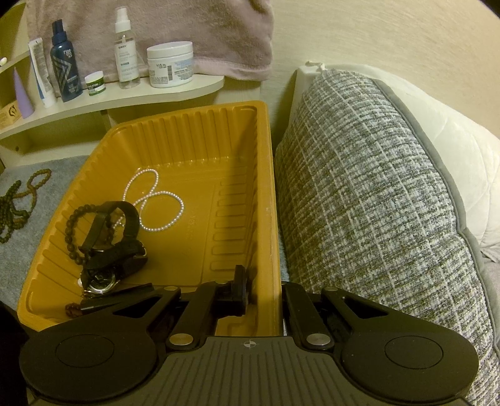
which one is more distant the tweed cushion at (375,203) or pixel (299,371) the tweed cushion at (375,203)
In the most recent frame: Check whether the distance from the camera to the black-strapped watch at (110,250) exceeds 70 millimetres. yes
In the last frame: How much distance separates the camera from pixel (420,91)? ~234 millimetres
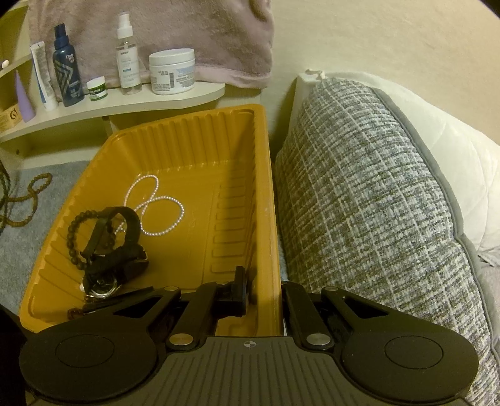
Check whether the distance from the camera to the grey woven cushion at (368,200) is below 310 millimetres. yes
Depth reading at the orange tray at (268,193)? ~140 millimetres
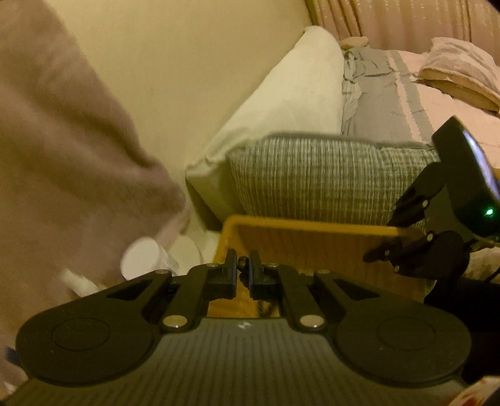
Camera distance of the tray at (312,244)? ~288 millimetres
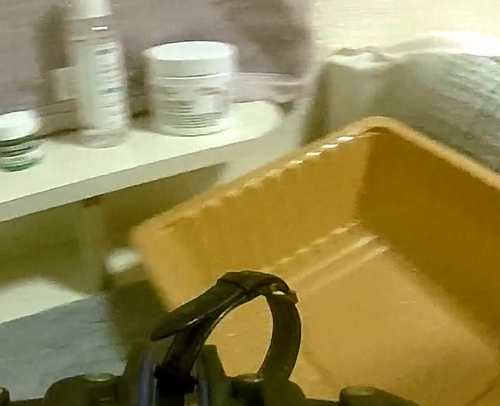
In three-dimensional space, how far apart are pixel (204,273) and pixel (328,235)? ~101 millimetres
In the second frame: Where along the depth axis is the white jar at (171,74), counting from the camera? ~242 millimetres
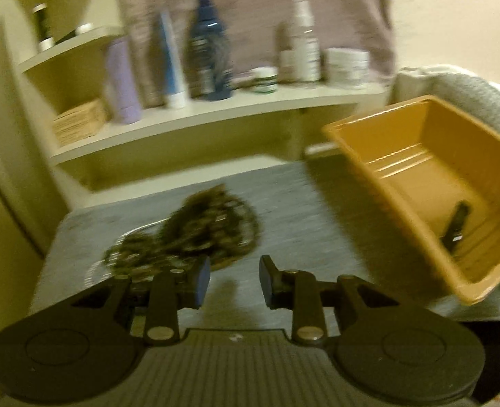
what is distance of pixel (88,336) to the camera ~50 millimetres
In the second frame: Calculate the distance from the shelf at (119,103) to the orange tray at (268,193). ~261 millimetres
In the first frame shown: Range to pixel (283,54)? ~308 millimetres
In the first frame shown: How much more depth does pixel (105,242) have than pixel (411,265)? ~80 millimetres
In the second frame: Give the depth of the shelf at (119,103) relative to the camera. ~254 millimetres
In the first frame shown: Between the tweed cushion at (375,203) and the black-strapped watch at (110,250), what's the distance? ~210 millimetres
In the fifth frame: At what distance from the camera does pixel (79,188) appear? ~307 millimetres
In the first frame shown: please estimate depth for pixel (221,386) ~40 millimetres
